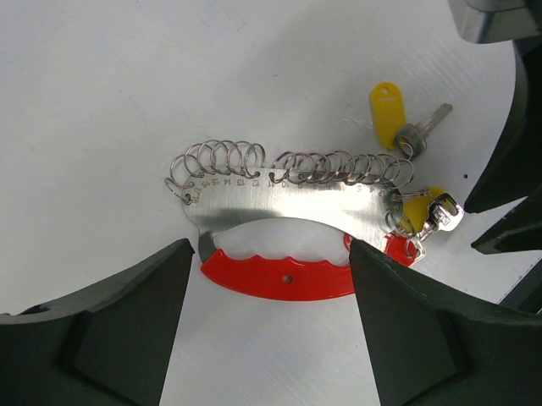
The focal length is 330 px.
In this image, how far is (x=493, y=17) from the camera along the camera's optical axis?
3.05 inches

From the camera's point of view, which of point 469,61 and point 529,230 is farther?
point 469,61

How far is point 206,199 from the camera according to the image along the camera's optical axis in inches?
8.97

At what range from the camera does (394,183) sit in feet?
0.750

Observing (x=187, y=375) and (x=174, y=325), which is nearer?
(x=174, y=325)

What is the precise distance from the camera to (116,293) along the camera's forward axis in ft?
0.285

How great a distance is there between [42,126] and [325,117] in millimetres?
196

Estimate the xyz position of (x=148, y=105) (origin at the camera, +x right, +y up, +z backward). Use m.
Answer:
(-0.082, 0.074, -0.230)

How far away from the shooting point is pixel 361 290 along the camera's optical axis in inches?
5.26

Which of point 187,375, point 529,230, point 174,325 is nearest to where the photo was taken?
point 174,325

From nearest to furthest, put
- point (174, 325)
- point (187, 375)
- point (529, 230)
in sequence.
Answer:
point (174, 325), point (529, 230), point (187, 375)

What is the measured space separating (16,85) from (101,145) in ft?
0.240

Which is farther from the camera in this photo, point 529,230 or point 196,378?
point 196,378

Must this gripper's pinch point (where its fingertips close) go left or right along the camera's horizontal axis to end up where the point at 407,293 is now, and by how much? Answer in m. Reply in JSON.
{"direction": "right", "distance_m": 0.039}

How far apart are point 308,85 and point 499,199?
140 millimetres

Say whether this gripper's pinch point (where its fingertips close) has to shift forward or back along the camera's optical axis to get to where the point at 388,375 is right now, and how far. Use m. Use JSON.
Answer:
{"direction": "back", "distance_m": 0.047}

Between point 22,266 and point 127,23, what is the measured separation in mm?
183

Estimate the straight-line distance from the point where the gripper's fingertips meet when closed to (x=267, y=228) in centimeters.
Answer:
7.9

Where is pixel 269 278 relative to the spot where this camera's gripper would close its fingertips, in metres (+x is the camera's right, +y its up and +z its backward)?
(0.004, -0.028, -0.074)

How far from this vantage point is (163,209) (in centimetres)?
22.7

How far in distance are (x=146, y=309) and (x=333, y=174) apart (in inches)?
6.41

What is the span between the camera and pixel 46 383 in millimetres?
61

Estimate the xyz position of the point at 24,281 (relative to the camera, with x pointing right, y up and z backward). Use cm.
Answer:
(-16.3, -4.7, -22.5)

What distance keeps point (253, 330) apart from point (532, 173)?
186 millimetres

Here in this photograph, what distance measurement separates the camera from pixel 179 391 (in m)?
0.224

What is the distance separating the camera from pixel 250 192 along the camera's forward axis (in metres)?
0.228

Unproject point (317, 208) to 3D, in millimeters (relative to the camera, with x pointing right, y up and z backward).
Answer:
(35, 2, -228)
